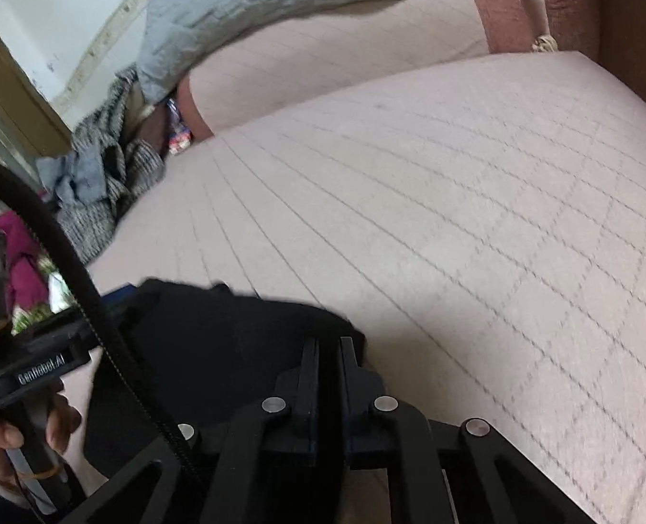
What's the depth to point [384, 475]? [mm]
116 millimeters

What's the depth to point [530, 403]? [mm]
103 millimeters

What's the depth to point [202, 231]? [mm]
331 millimeters

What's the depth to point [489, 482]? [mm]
43 millimeters

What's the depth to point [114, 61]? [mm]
731 millimeters

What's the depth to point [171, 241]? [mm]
359 millimeters

